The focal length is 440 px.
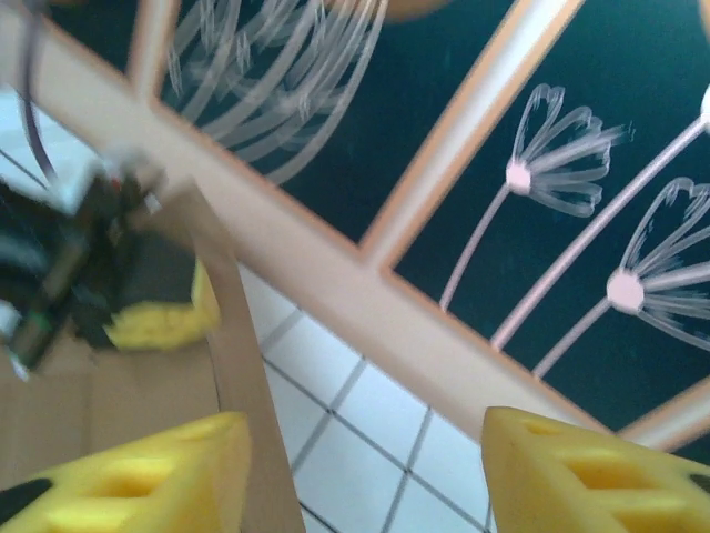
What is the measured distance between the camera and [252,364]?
27.3 cm

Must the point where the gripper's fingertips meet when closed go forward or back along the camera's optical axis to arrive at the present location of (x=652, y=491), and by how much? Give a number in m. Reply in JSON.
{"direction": "back", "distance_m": 0.035}

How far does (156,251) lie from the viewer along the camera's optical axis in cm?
24.7

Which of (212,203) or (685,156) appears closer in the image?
(685,156)

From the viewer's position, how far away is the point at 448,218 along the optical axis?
1.465 feet

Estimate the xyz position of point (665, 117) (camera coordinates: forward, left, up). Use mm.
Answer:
(345, -247, 122)

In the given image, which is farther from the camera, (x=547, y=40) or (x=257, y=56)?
(x=257, y=56)

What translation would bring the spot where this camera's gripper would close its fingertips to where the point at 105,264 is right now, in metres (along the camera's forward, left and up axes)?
(0.131, 0.130, 0.038)

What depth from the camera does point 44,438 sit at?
1.039ft

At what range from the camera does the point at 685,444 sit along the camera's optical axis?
0.45 metres

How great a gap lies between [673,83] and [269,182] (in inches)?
15.36

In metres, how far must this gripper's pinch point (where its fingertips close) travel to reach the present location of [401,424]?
0.42

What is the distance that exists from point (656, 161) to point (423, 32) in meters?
0.23

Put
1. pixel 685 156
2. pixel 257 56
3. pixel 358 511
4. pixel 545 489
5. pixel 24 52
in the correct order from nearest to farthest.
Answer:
pixel 545 489
pixel 685 156
pixel 358 511
pixel 257 56
pixel 24 52

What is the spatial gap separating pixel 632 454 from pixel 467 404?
489mm

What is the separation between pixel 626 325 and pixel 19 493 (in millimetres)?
478

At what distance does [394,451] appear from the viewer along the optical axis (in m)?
0.46

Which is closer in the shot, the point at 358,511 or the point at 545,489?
the point at 545,489

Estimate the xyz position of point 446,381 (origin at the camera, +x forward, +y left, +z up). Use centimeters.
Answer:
(52.8, -11.1, -13.3)

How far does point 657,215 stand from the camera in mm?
375

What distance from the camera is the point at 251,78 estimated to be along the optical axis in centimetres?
46.7

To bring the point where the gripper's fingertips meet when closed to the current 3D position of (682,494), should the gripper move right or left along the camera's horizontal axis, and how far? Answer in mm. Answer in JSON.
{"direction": "right", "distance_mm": 41}

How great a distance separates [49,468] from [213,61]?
0.41 metres

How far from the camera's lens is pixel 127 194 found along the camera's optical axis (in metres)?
0.23

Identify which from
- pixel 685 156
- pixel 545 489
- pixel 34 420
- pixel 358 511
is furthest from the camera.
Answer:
pixel 358 511

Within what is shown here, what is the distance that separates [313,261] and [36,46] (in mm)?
457

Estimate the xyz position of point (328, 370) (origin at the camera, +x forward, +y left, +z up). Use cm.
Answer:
(49.9, 2.9, -11.3)
